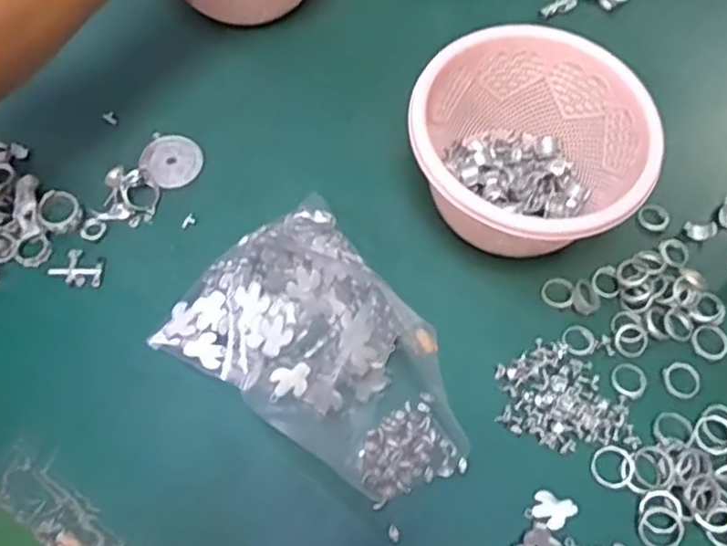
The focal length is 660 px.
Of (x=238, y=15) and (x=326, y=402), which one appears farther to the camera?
(x=238, y=15)

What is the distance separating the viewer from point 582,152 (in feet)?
1.515

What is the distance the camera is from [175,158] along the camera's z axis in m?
0.479

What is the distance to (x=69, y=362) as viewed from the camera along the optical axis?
0.416 m

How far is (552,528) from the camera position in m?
0.376

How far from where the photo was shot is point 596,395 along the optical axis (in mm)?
406

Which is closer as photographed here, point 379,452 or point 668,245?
point 379,452

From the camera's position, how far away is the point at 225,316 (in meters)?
0.412

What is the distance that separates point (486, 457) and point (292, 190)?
0.225 meters

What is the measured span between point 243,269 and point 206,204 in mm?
73

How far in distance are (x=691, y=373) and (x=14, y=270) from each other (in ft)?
1.443

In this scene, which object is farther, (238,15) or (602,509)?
(238,15)

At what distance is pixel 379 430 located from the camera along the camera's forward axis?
0.396 metres

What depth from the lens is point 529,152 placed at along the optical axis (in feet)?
1.558

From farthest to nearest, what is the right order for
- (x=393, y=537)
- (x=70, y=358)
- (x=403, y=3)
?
(x=403, y=3), (x=70, y=358), (x=393, y=537)

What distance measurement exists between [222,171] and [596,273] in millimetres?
270

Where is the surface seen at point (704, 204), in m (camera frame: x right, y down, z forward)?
(0.249, -0.050, 0.475)

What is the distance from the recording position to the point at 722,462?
390 millimetres

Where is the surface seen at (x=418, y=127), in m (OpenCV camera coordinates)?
(0.033, -0.087, 0.394)

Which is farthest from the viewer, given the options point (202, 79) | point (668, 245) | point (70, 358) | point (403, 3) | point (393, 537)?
point (403, 3)

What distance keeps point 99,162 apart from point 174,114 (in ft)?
0.213

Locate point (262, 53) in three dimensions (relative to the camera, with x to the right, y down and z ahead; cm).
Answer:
(-8.1, -17.7, 54.0)

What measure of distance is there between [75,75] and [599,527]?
0.467 m
